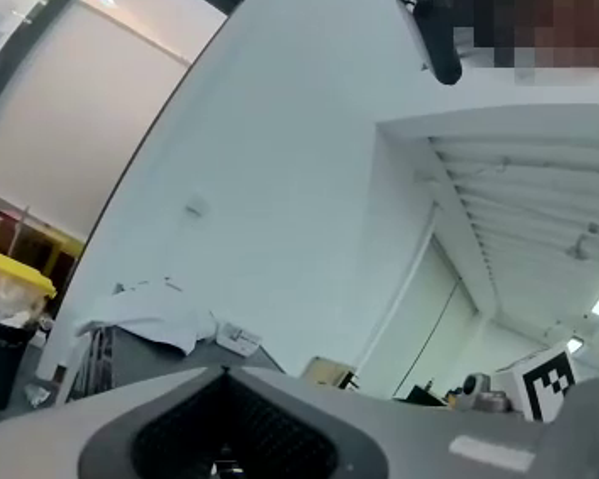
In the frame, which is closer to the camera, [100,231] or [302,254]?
[100,231]

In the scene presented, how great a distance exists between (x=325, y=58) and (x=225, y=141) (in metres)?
0.879

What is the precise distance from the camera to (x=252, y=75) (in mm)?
1191

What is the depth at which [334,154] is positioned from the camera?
1.596 metres

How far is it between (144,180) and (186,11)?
1175 mm

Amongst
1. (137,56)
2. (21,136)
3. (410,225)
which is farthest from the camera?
(410,225)

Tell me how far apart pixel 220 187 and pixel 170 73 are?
762mm

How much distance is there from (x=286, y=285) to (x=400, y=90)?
61.59 inches

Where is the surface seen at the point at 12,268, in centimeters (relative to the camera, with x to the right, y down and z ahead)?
(-89.4, 9.1, 48.1)

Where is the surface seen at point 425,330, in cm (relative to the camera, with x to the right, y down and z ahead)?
(174.6, 119.5, 339.5)

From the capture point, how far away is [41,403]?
2.127 ft

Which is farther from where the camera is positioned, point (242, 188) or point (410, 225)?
point (410, 225)

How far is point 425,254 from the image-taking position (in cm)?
288.4

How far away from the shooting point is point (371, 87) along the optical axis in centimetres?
170.9

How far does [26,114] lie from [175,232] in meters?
1.060

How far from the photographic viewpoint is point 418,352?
346.9 cm

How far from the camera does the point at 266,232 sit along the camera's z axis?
4.599 ft

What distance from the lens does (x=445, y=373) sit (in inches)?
175.45

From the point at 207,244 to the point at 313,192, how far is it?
27.87 inches

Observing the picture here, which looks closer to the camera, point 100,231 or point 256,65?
point 100,231

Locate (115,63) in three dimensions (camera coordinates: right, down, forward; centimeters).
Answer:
(-91.8, -99.2, 98.6)

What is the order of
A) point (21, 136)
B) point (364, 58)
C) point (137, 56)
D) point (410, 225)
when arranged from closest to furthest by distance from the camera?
1. point (21, 136)
2. point (137, 56)
3. point (364, 58)
4. point (410, 225)

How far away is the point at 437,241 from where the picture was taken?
300.5cm
